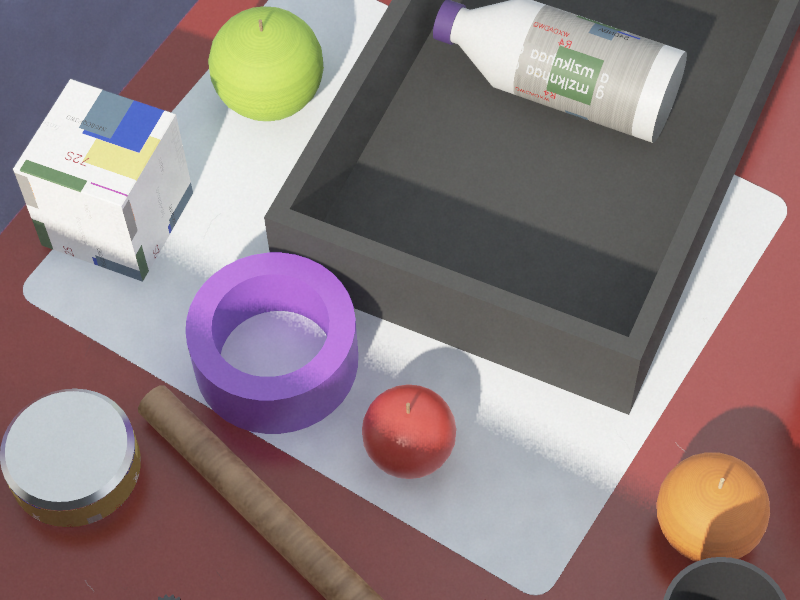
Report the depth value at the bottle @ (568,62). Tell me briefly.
I'd say 120.4 cm.
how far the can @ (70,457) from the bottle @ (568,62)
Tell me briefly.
43.1 cm
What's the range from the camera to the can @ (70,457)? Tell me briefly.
That's 109.2 cm.
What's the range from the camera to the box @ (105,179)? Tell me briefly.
112.4 cm from the camera.
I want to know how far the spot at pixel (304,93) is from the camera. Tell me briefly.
Looks like 122.3 cm.
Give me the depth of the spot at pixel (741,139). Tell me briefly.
Roughly 118.2 cm.
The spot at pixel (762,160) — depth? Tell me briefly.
About 123.7 cm from the camera.
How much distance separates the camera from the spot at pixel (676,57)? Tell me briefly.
119.8 cm.
